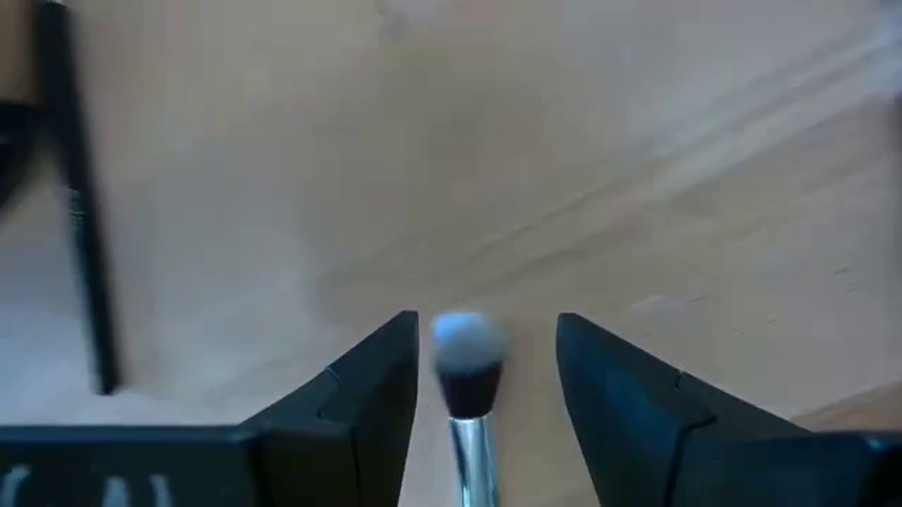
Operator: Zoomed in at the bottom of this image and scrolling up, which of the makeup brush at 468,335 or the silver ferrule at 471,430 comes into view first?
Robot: The silver ferrule.
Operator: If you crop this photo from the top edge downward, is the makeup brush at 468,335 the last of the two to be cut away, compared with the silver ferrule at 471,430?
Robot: No.
